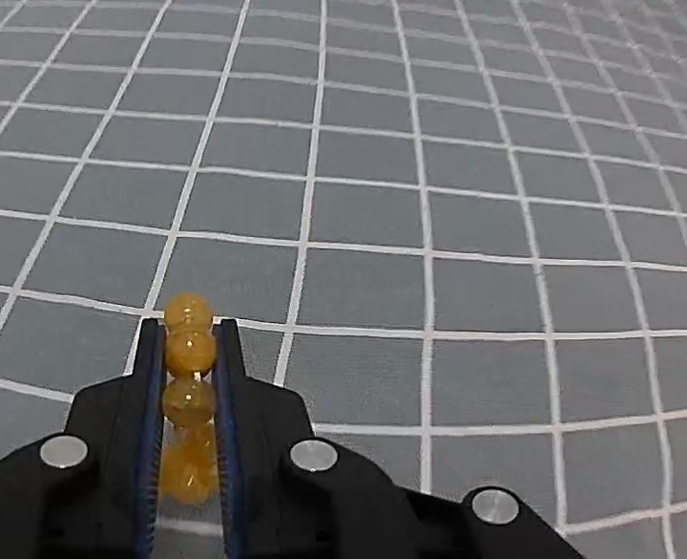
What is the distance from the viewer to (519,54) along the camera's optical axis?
0.353 m

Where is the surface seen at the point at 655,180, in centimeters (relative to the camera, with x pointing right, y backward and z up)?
(17.7, -29.3, 4.7)

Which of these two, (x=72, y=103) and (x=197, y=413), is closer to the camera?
(x=197, y=413)

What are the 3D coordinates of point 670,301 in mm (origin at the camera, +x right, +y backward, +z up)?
(151, -239, -15)

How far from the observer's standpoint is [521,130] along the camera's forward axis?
299mm

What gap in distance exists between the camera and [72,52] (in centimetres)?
28.3

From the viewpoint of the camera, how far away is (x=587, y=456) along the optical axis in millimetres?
191

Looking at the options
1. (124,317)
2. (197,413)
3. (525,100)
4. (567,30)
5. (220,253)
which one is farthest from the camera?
(567,30)

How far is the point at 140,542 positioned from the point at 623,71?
41.4 centimetres

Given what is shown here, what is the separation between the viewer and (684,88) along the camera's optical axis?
37.0 centimetres

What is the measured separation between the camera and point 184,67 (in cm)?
28.7

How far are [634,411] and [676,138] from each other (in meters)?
0.205

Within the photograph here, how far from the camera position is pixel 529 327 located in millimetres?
219

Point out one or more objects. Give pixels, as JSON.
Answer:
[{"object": "yellow bead string", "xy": [188, 353]}]

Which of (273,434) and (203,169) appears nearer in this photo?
(273,434)

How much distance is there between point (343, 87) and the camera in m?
0.296

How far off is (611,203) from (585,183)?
0.017 m

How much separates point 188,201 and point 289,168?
0.048m
